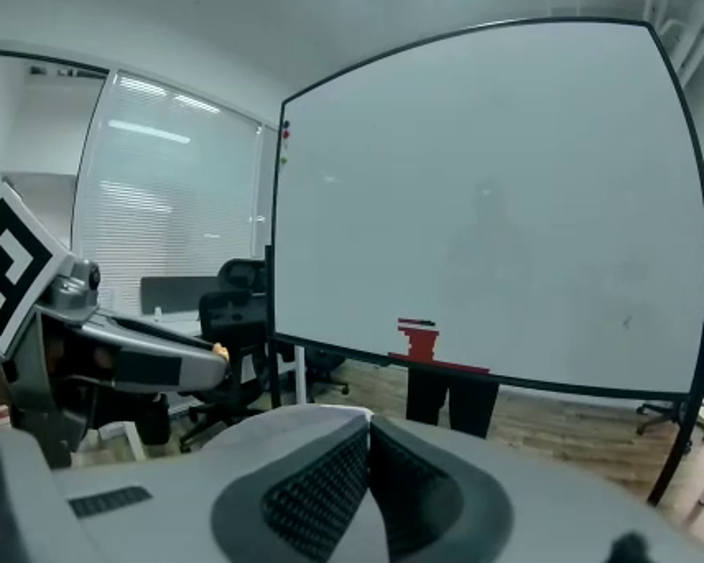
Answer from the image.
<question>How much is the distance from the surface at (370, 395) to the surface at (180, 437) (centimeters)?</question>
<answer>155.4 cm.</answer>
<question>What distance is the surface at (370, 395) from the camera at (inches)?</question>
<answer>82.9 in.</answer>
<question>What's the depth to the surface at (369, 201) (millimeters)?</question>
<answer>639 mm.</answer>
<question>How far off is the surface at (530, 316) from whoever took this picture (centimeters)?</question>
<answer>42.5 cm.</answer>
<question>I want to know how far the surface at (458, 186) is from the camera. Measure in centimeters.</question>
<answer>50.7 cm.</answer>
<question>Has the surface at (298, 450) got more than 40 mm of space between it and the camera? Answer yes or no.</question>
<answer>Yes.</answer>
